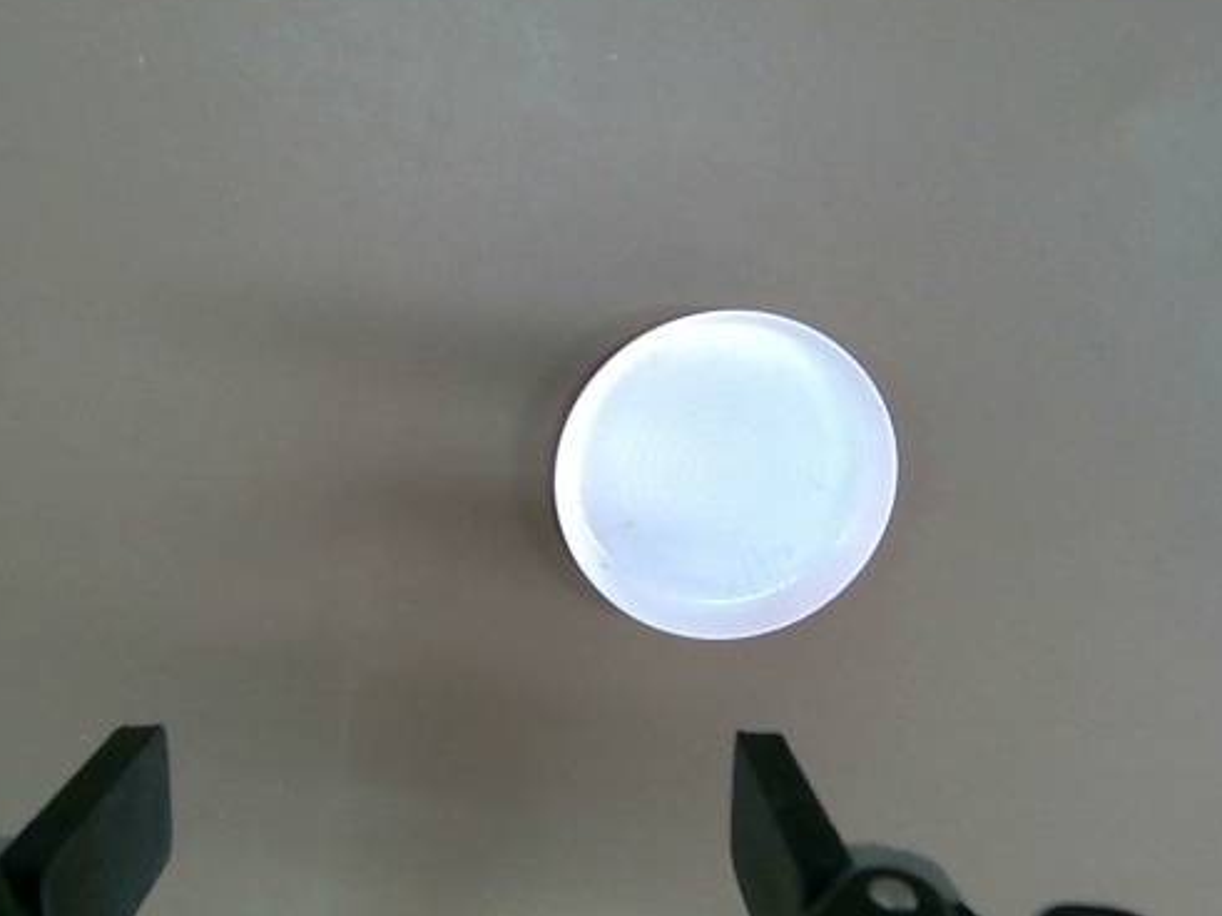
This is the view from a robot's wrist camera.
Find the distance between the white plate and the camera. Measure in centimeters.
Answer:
53.6
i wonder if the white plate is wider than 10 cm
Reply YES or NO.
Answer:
YES
